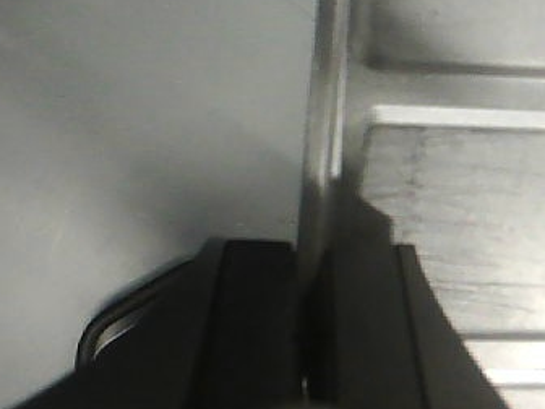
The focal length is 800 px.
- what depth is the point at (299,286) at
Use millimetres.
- Approx. 106 mm
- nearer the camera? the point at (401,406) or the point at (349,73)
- The point at (401,406)
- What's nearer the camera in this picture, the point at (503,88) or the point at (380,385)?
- The point at (380,385)
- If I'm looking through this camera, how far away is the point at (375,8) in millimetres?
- Approx. 181 mm
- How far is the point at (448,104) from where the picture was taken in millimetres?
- Approx. 186 mm
